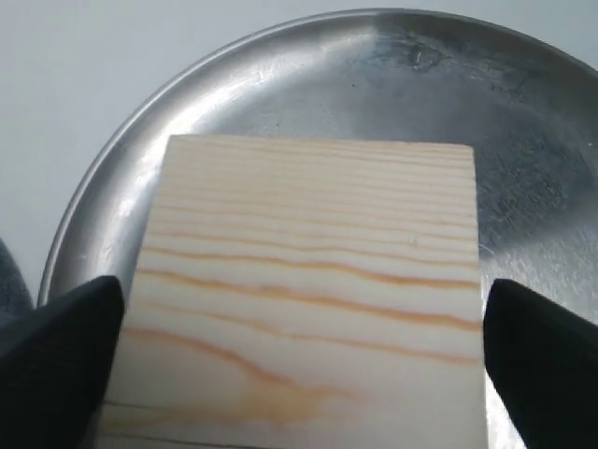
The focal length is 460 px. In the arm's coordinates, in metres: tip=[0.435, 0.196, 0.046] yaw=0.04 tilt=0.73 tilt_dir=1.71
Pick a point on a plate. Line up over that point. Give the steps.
Plate: pixel (523, 140)
Where the gripper would land: (304, 335)
Offset right in the picture ≈ 0.095 m
Offset up in the picture ≈ 0.092 m
Picture right, in the arm's axes = (cos(yaw), sin(yaw)) = (cos(0.04), sin(0.04)) = (0.999, 0.040)
Picture up, in the arm's axes = (-sin(yaw), cos(yaw)) = (-0.040, 0.999)
Move = offset right × picture right + offset up × picture up = 0.095 × (0.999, 0.040) + 0.092 × (-0.040, 0.999) = (0.091, 0.096) m
Target = tip + move = (0.435, 0.196) + (0.091, 0.096) = (0.526, 0.292) m
Distance to move = √(0.091² + 0.096²) = 0.132 m
Lined up to begin with (within 0.02 m)? 0.132 ≥ 0.02, so no
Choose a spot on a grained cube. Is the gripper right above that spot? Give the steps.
Grained cube: pixel (308, 234)
Where the gripper would land: (304, 335)
Offset right in the picture ≈ 0.003 m
Offset up in the picture ≈ 0.021 m
Picture right, in the arm's axes = (cos(yaw), sin(yaw)) = (cos(0.04), sin(0.04)) = (0.999, 0.040)
Picture up, in the arm's axes = (-sin(yaw), cos(yaw)) = (-0.040, 0.999)
Move = offset right × picture right + offset up × picture up = 0.003 × (0.999, 0.040) + 0.021 × (-0.040, 0.999) = (0.002, 0.021) m
Target = tip + move = (0.435, 0.196) + (0.002, 0.021) = (0.437, 0.217) m
Distance to move = √(0.002² + 0.021²) = 0.021 m
Lined up (within 0.02 m)? 0.021 ≥ 0.02, so no
